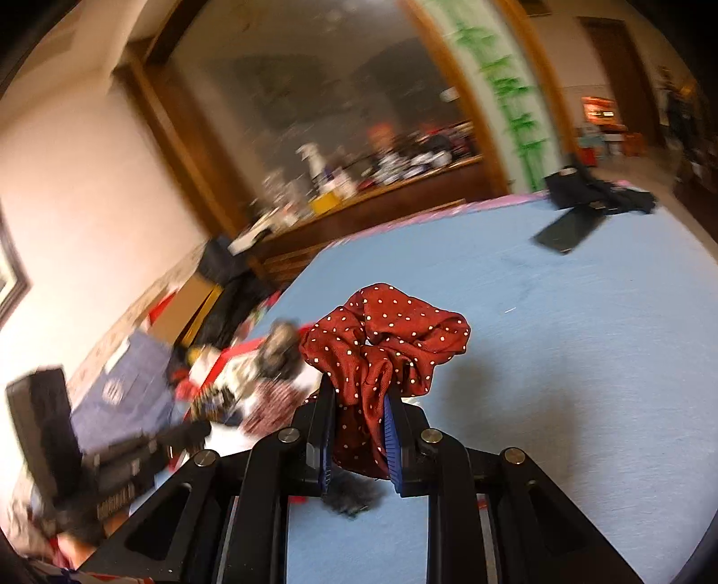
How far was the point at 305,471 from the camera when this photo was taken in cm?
6.4

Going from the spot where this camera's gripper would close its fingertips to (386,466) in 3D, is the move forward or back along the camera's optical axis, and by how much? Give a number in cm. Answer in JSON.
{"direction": "back", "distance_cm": 3.8}

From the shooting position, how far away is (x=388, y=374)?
10.6 cm

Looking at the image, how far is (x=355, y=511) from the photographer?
0.638ft

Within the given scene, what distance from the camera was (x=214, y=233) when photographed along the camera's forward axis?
1.45 metres

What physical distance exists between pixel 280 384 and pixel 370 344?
9.44 inches

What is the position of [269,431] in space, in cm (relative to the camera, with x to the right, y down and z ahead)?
(-9.5, 13.5, 27.7)

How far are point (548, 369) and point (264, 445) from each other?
254 millimetres

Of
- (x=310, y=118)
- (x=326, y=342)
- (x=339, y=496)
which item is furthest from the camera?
(x=310, y=118)

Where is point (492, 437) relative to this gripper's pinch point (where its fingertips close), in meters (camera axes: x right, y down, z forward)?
(0.116, 0.071, 0.064)

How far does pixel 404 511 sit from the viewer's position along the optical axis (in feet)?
0.58

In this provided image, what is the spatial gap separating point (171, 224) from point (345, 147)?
129.7 cm

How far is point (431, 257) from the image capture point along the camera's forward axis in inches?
18.95

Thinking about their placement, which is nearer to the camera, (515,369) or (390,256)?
(515,369)

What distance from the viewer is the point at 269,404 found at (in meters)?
0.31

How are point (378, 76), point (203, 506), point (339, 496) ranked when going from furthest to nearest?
point (378, 76) > point (339, 496) > point (203, 506)

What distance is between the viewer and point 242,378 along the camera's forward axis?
38.8 cm

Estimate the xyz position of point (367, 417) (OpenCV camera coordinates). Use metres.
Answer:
(0.005, 0.040, 0.098)

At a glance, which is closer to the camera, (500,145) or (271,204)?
(500,145)

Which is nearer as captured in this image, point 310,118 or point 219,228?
point 310,118

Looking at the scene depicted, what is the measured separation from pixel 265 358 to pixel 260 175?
1175mm

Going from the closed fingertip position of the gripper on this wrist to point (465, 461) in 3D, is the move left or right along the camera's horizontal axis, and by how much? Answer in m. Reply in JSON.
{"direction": "right", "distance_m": 0.028}

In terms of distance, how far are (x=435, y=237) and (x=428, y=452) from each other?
20.61 inches

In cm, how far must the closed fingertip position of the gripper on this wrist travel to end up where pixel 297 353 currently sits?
27.4

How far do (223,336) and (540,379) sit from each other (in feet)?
3.87

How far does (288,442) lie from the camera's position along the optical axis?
7.0 centimetres

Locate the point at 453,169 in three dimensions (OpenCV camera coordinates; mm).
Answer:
(281, -396, 666)
